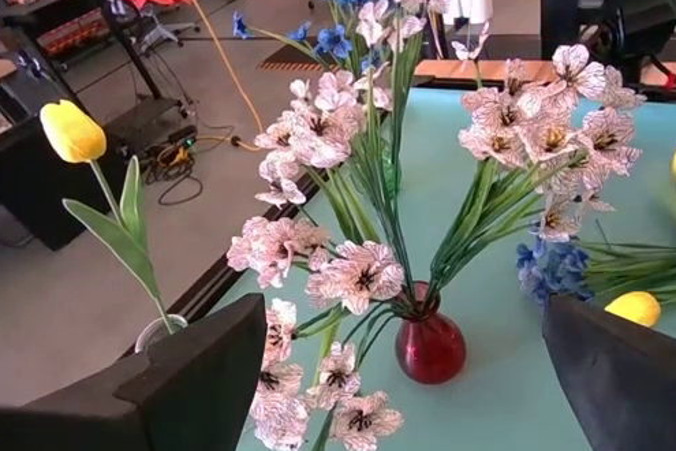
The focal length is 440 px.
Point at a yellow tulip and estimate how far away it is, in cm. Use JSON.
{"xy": [77, 135], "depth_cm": 31.8}
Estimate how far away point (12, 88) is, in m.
2.64
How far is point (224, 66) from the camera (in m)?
3.86
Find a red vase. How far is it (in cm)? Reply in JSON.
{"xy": [432, 345], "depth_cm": 40.4}
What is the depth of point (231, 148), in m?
2.79
